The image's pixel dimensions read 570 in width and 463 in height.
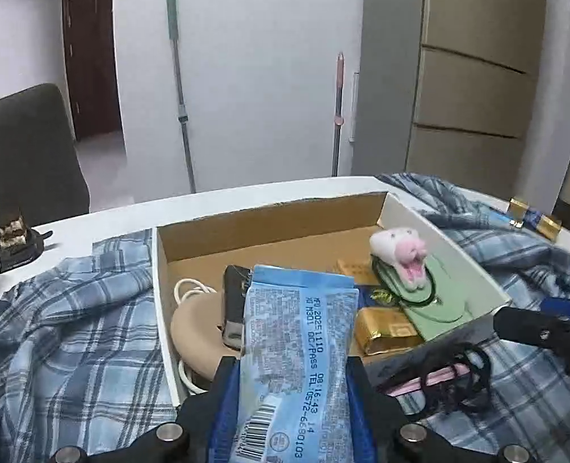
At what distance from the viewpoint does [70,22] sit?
2.789 meters

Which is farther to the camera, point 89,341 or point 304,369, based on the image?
point 89,341

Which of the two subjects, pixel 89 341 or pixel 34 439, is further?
pixel 89 341

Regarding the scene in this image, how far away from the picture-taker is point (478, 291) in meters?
0.252

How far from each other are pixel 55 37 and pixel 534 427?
433.9 cm

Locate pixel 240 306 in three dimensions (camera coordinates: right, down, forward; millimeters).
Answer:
(-26, 43, 195)

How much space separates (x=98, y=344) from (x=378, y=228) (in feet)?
0.974

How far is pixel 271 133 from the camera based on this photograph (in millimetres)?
1408

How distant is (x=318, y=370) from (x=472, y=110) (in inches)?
44.68

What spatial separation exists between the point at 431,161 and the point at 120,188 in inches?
87.71

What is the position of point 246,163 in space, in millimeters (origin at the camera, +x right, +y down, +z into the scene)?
(-162, -289, 1446)

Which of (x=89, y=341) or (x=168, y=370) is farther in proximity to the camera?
(x=89, y=341)

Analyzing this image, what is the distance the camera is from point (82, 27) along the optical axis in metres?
2.858

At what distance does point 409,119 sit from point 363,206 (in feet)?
2.592

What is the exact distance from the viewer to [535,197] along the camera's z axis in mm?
1324

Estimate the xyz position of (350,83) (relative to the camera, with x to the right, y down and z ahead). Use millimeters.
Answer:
(267, -631, 1360)

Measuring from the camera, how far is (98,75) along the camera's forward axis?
318.9 centimetres

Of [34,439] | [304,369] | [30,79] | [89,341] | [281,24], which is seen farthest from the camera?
[30,79]

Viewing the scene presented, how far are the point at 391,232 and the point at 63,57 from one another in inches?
167.35

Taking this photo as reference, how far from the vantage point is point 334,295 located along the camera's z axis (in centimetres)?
12.0

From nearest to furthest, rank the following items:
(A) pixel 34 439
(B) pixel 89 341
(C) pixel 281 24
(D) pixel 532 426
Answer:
(A) pixel 34 439, (D) pixel 532 426, (B) pixel 89 341, (C) pixel 281 24

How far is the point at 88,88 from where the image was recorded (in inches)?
127.30

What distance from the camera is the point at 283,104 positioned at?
1.352 metres
